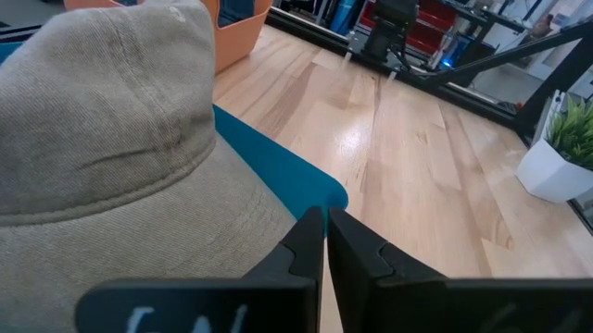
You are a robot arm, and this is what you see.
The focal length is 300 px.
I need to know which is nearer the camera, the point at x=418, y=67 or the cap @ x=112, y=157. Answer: The cap @ x=112, y=157
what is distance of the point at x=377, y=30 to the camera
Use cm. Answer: 64.5 cm
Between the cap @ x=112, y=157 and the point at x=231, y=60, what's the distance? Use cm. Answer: 34.9 cm
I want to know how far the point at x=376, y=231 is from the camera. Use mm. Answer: 283 mm
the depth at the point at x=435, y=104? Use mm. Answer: 638 mm
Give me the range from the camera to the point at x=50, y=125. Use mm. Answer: 100 mm
